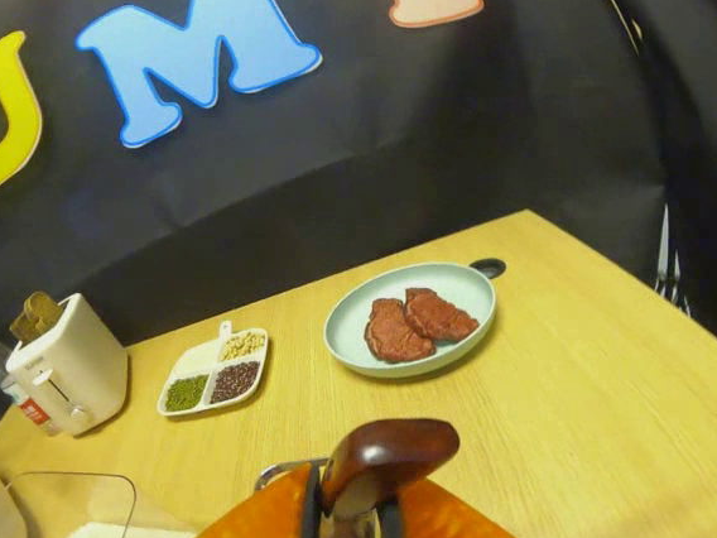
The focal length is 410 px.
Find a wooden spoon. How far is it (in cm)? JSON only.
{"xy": [386, 451], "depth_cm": 8.6}
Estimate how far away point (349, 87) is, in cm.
52.2
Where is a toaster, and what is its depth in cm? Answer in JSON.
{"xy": [72, 373], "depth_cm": 45.6}
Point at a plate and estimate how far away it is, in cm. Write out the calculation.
Position in the image: (349, 339)
Edges: (325, 343), (496, 300)
Span in pixels = sqrt((496 - 325)^2 + (343 - 300)^2) = 176 px
True span: about 19.5 cm
Depth = focal length * true span / span in pixels = 410 * 19.5 / 176 = 45.4 cm
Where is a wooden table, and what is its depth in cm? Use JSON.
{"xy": [639, 441], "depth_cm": 21.0}
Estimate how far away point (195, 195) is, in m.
0.586
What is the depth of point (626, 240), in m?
0.584
